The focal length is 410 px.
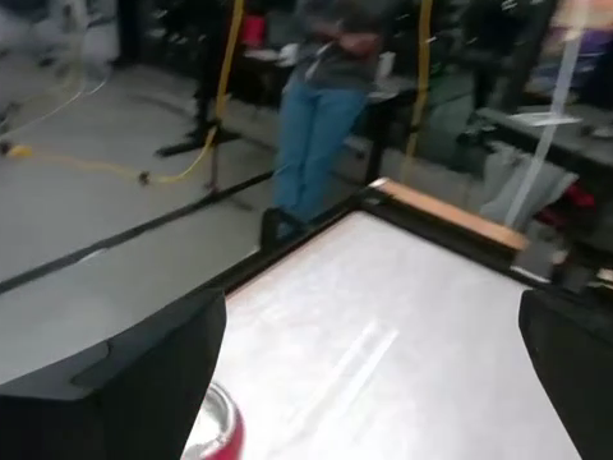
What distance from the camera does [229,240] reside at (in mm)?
2043

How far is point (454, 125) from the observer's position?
341.2cm

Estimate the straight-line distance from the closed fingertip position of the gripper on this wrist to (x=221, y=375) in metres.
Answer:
0.329

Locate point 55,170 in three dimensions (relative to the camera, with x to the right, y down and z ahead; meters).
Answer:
(-1.409, -0.334, 2.404)

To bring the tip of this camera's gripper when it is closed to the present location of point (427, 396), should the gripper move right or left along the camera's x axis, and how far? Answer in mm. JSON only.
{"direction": "right", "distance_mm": 105}

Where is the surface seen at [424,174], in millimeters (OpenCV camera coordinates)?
(885, -414, 3044)

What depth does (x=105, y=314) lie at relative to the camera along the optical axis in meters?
1.541

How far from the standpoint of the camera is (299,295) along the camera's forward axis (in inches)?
20.14

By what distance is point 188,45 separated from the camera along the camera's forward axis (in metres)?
2.288

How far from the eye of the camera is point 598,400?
7.5 centimetres

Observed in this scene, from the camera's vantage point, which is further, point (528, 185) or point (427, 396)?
point (528, 185)

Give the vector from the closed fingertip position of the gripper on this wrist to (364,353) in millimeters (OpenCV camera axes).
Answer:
(47, 114, 338)

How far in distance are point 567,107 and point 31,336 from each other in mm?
1773

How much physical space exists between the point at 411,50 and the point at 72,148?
2149 millimetres

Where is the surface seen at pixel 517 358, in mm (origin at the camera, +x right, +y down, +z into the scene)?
(249, 151, 468)

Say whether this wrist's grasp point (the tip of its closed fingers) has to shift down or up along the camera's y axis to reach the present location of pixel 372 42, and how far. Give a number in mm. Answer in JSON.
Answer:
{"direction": "up", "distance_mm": 753}

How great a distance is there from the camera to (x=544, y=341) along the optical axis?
0.300 feet

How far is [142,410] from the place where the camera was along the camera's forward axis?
0.233 feet

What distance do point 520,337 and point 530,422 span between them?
125 mm

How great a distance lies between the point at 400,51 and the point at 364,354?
2.303 m

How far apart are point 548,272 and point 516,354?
0.191 meters

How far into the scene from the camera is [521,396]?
1.381 ft

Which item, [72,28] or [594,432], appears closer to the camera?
[594,432]

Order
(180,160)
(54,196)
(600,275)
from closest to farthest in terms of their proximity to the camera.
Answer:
1. (600,275)
2. (54,196)
3. (180,160)

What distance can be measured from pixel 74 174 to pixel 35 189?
23.7 cm

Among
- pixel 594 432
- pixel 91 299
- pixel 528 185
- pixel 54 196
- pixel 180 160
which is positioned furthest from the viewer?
pixel 180 160
